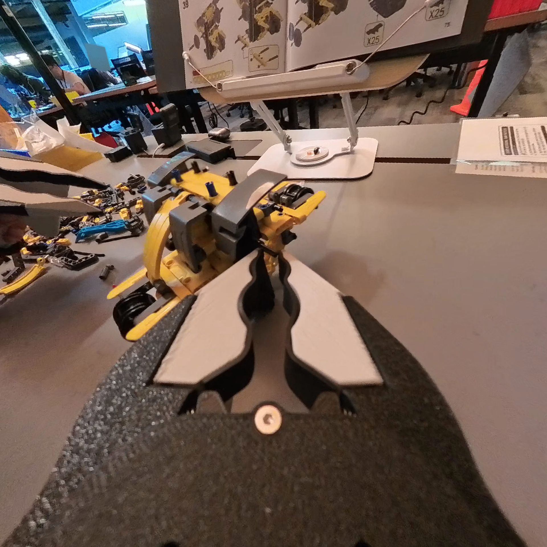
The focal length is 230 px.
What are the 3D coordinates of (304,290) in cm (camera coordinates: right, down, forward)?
(1.3, 0.7, 9.9)

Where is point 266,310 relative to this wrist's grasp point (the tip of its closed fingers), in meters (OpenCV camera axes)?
(-0.007, 0.050, 0.070)

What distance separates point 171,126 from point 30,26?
6793mm

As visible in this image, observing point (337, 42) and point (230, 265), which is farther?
point (337, 42)

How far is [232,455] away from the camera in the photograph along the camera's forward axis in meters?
0.046

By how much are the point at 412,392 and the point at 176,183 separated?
0.585 feet

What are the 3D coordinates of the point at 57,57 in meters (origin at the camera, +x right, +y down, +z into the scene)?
(-4.078, -4.072, 4.325)

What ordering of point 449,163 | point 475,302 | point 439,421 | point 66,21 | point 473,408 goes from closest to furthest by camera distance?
point 439,421 → point 473,408 → point 475,302 → point 449,163 → point 66,21

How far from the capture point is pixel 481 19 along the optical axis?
0.204 meters

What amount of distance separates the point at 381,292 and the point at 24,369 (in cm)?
35.9

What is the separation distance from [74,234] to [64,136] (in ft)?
1.669

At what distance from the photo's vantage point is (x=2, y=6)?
0.997 m

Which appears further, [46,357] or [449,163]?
[449,163]

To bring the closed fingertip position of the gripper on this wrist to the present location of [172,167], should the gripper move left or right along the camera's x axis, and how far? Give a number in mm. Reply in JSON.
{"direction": "left", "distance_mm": 75}

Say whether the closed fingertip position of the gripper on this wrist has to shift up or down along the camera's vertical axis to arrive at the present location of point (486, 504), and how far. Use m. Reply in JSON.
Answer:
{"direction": "down", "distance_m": 0.058}

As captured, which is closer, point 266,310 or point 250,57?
point 266,310

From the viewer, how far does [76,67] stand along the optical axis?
4.525 m

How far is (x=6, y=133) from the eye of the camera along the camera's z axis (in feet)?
2.264

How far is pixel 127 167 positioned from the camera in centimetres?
61.8

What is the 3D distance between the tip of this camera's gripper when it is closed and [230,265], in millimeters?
32

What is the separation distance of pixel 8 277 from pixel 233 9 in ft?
1.583

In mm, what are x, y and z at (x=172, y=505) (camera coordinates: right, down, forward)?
(-18, 41, 40)

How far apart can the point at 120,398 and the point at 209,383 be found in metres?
0.022

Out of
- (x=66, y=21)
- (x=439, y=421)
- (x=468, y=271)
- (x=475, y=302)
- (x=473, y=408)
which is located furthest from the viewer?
(x=66, y=21)

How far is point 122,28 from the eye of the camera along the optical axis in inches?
190.47

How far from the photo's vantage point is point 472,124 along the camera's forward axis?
1.379 ft

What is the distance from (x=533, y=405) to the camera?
0.142 meters
